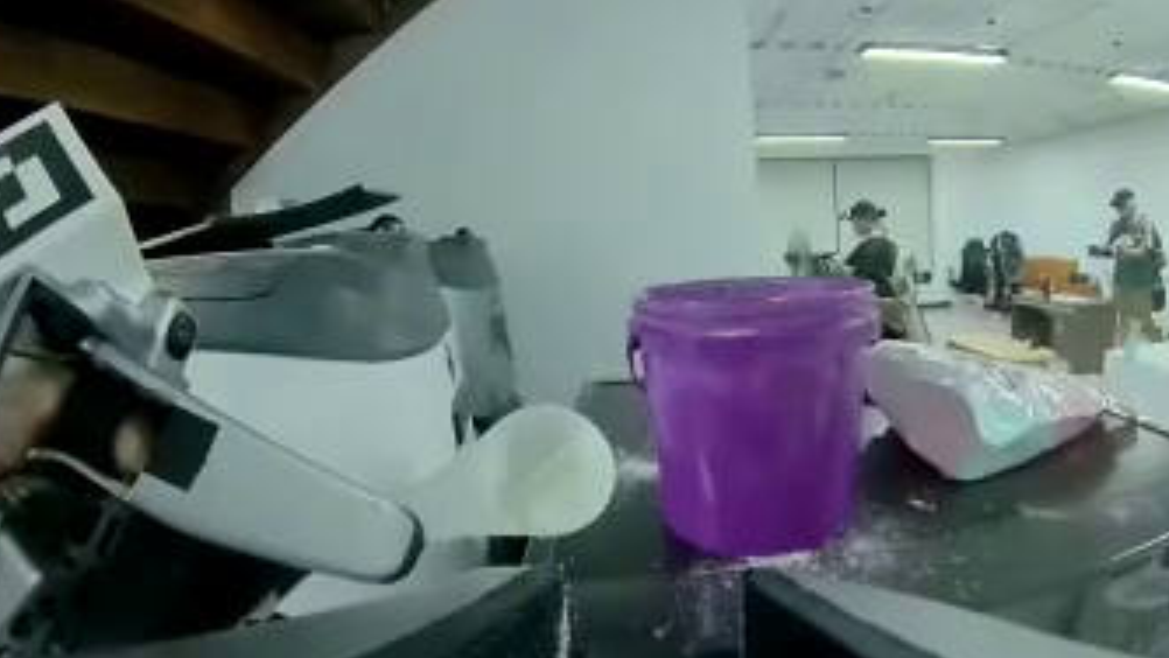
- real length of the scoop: 0.066 metres
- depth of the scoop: 0.174 metres
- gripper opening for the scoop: 0.038 metres
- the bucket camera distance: 0.291 metres
